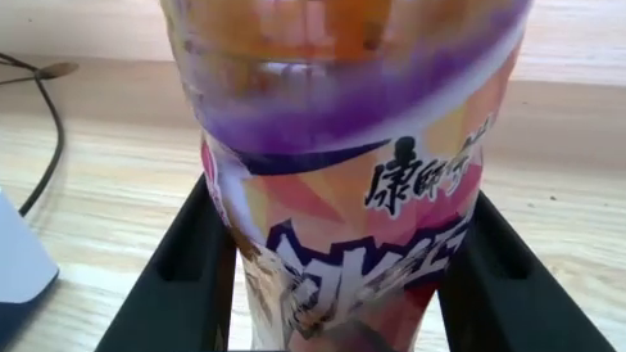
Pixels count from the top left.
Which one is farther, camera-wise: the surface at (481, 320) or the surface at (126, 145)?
The surface at (126, 145)
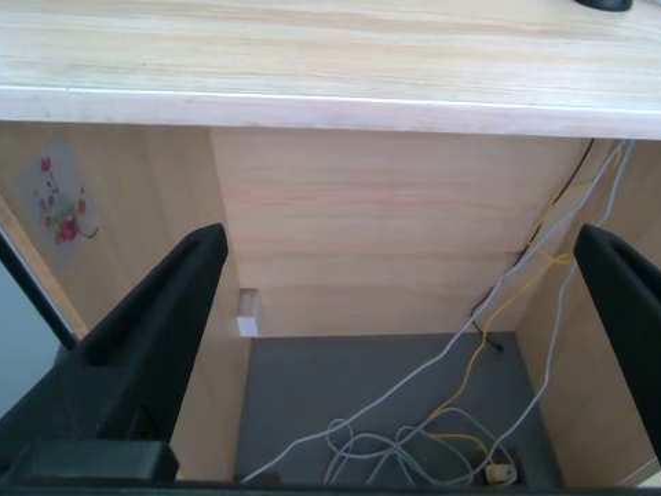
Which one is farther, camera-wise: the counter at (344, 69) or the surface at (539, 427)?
The surface at (539, 427)
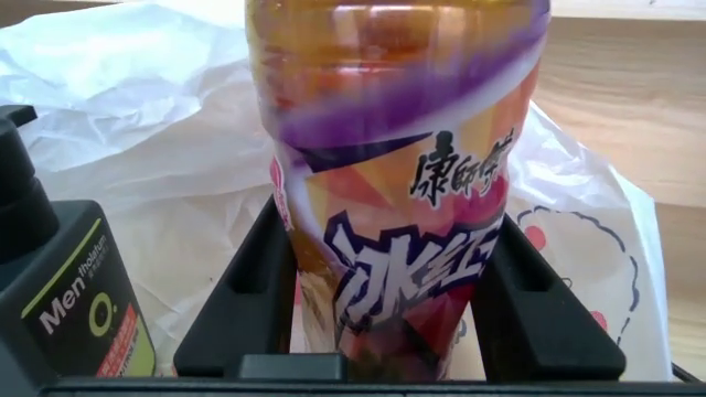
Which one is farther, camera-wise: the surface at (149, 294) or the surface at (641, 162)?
The surface at (641, 162)
